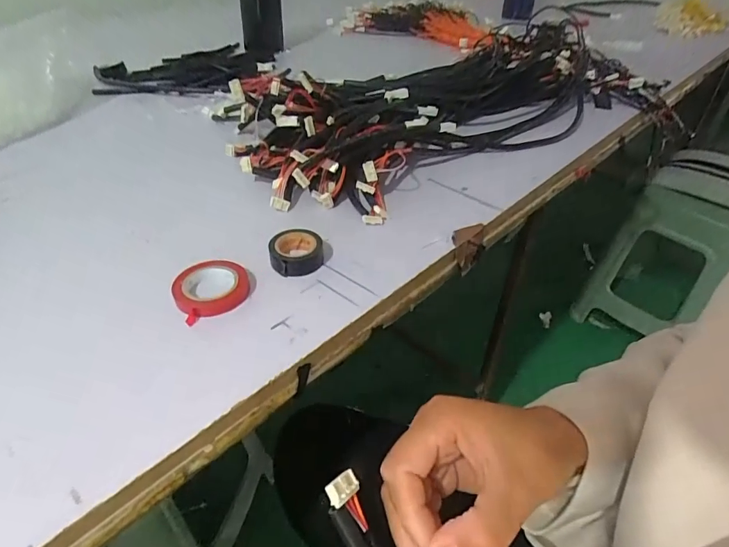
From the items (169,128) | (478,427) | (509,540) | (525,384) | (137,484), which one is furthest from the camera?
(525,384)

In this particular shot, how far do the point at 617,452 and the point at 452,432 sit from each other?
0.406 feet

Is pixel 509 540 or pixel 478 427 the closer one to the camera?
pixel 509 540

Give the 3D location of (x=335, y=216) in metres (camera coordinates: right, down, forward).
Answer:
(-0.033, -0.064, 0.510)

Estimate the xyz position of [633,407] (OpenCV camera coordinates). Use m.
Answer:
(0.172, 0.086, 0.288)

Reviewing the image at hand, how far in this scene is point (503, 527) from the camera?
0.673ft

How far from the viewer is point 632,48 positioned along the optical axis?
102.0 cm

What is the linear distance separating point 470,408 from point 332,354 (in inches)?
5.12

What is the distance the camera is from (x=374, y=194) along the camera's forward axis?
0.47 m

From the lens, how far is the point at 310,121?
49.1 cm

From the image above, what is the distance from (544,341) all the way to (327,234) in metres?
1.16

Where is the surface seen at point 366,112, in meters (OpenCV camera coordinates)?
(0.003, -0.188, 0.529)

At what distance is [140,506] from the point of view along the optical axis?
0.26m

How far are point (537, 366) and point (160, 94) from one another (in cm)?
127.1

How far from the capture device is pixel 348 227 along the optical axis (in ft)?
1.72

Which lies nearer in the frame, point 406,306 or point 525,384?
point 406,306

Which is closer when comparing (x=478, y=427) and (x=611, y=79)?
(x=478, y=427)

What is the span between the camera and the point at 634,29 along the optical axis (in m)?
1.06

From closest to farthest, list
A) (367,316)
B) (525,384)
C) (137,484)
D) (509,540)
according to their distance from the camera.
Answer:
(509,540) → (137,484) → (367,316) → (525,384)

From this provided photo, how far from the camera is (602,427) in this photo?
0.28 meters

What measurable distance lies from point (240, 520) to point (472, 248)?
732 mm

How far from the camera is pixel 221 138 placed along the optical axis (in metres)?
0.64

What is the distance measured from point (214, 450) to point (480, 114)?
0.55 metres
